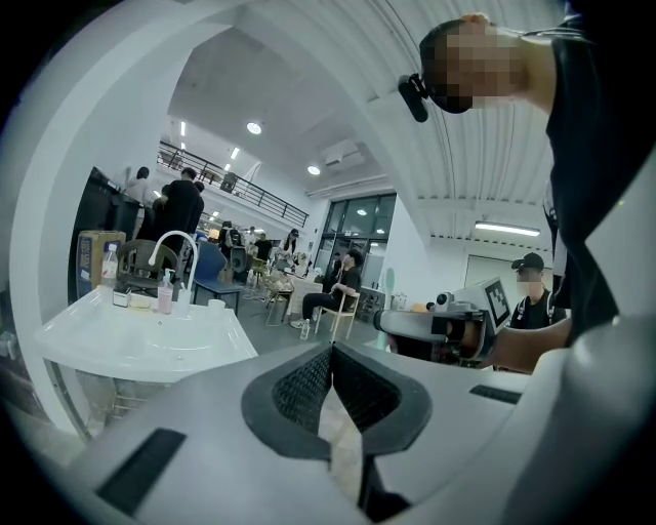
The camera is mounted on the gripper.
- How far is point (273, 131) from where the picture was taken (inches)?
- The camera is 174.1 in from point (273, 131).
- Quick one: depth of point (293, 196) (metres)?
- The camera is 7.132 m from point (293, 196).
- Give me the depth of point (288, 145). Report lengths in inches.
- Looks like 197.8 in.
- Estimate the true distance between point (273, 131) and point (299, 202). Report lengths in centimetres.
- I get 348.3 cm.
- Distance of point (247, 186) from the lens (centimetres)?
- Looks like 572.0 cm.
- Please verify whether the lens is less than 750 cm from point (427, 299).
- yes
